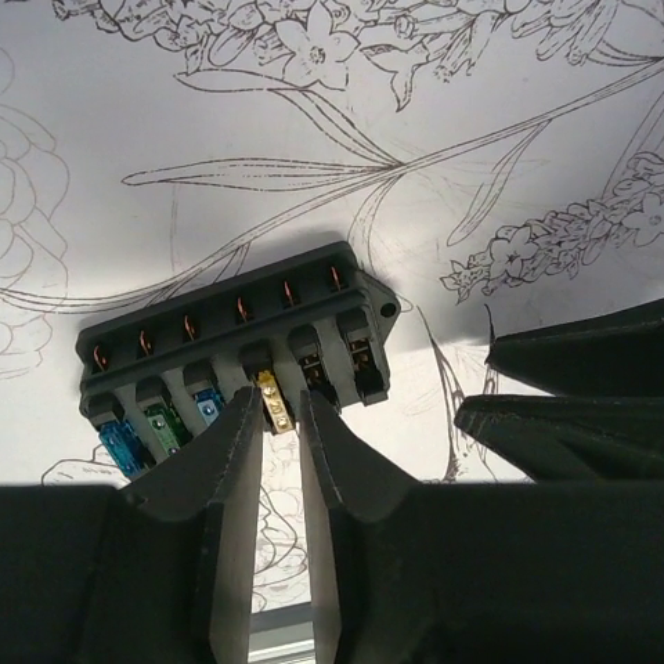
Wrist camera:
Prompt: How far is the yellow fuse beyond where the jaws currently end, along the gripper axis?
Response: 10 mm

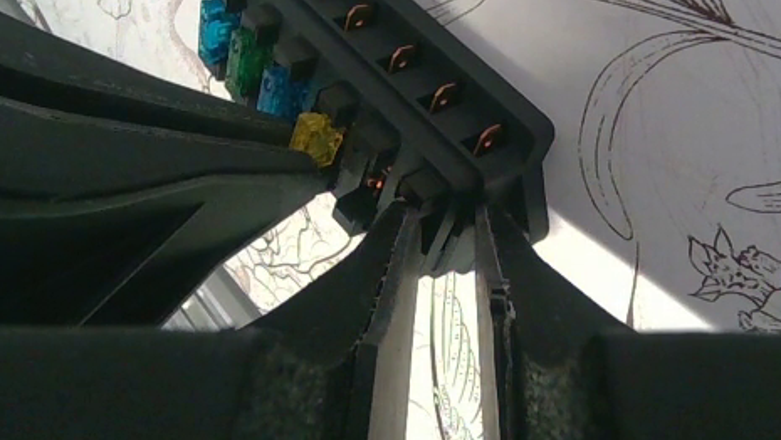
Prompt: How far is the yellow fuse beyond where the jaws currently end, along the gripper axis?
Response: 16 mm

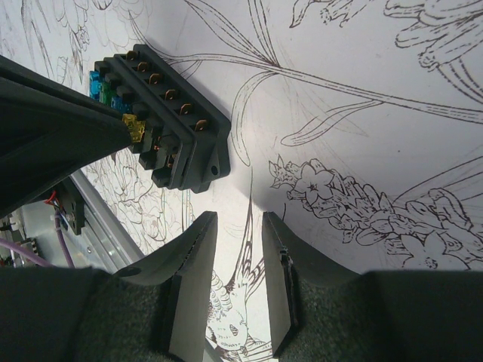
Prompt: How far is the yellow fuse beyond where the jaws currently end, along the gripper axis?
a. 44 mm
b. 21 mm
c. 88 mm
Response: a

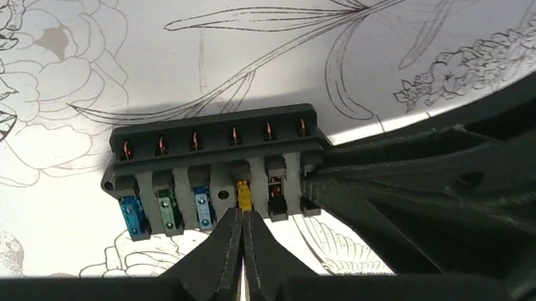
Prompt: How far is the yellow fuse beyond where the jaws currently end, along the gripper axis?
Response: 13 mm

